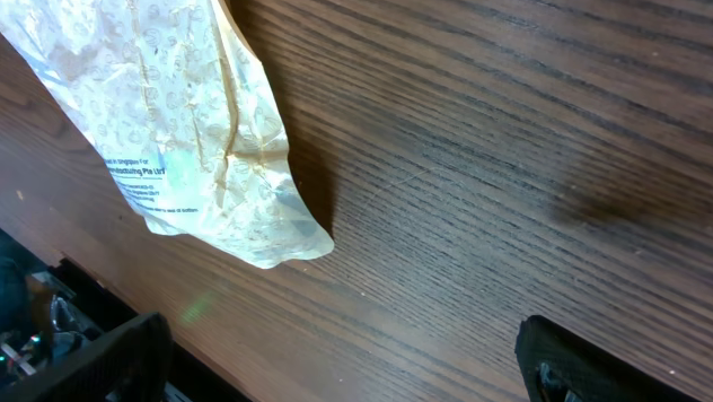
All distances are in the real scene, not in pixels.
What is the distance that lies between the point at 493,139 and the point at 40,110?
11.43 inches

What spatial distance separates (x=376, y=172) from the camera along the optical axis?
5.26 inches

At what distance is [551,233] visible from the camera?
0.368ft

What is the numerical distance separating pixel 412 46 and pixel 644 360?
4.85 inches

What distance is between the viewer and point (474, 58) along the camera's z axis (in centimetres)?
9.9

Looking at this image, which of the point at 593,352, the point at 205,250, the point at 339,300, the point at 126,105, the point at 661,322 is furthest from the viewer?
the point at 205,250

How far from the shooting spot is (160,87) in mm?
131

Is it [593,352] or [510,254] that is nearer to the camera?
[593,352]

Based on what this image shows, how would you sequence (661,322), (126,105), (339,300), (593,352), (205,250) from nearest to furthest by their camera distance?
(593,352) → (661,322) → (126,105) → (339,300) → (205,250)

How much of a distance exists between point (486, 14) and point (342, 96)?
0.168ft

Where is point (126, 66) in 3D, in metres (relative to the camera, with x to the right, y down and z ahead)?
(-0.086, -0.050, 0.134)

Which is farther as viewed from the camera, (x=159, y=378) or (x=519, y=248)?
(x=519, y=248)

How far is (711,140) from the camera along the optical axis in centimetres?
8.3

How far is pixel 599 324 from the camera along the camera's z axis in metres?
0.119

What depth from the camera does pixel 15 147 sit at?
29.6 centimetres

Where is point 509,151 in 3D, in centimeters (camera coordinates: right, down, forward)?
(4.5, -1.4, 10.7)

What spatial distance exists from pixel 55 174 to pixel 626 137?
359 mm

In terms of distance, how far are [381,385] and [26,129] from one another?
0.311 metres

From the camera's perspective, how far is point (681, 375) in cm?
11.4

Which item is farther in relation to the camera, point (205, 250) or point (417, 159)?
point (205, 250)

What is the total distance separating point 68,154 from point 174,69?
0.188 metres

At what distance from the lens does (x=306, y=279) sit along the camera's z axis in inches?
7.33

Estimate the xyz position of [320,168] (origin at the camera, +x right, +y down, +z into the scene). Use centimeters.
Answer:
(-1.4, -1.3, 14.6)
